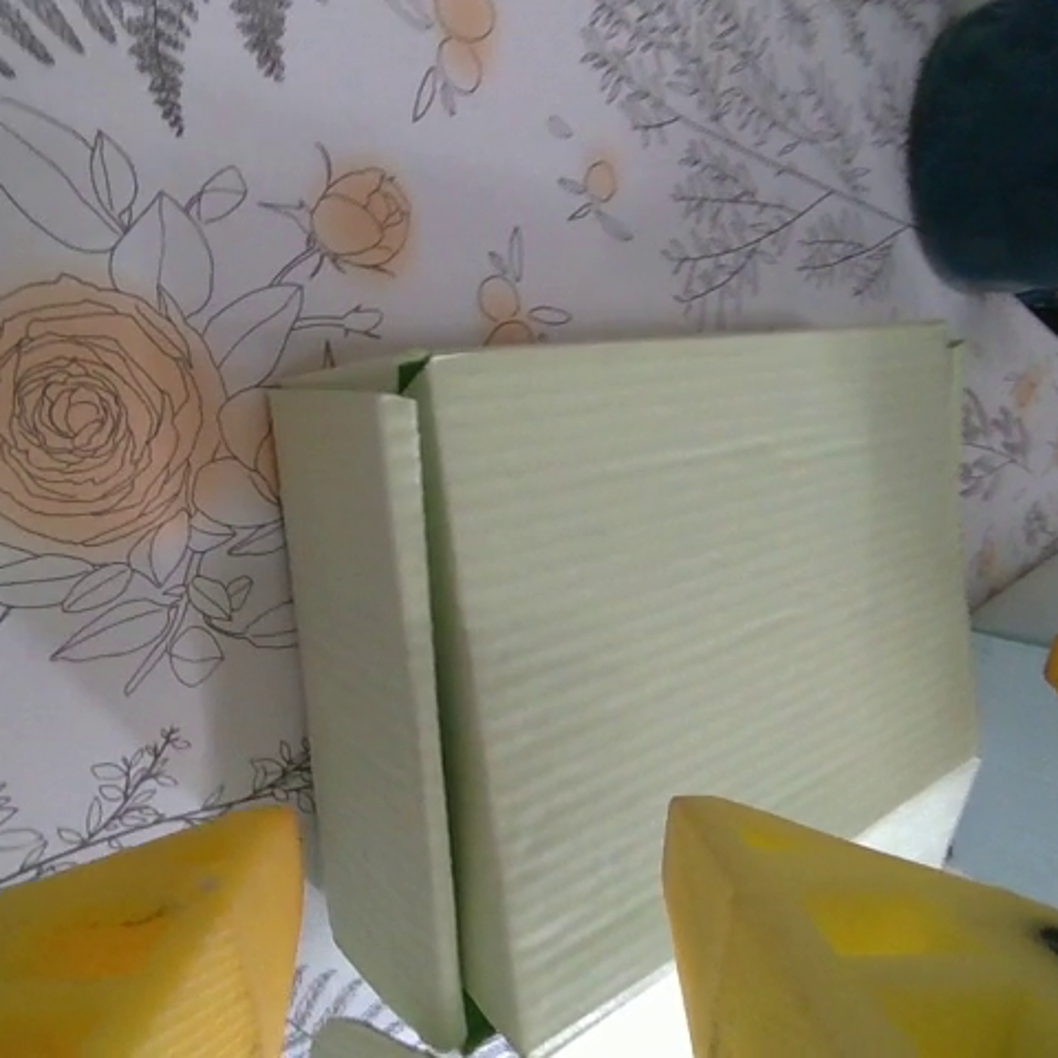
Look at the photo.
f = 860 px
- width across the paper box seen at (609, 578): 0.099 m
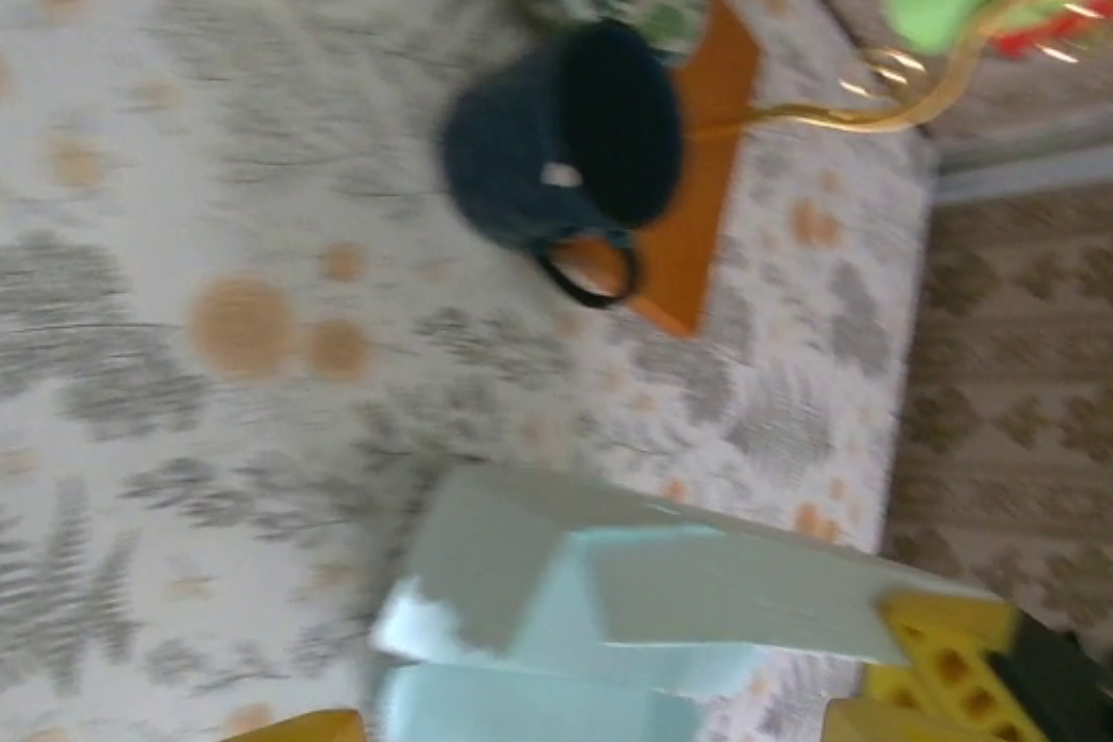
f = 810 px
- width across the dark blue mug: 0.109 m
